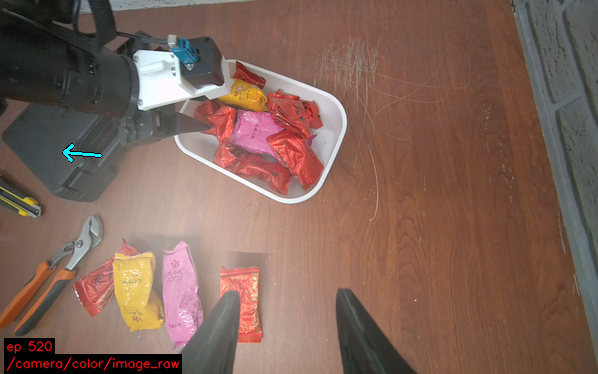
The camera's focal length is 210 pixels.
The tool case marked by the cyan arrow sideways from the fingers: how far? Left 35.8cm.
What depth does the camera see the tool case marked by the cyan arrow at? ~33.1cm.
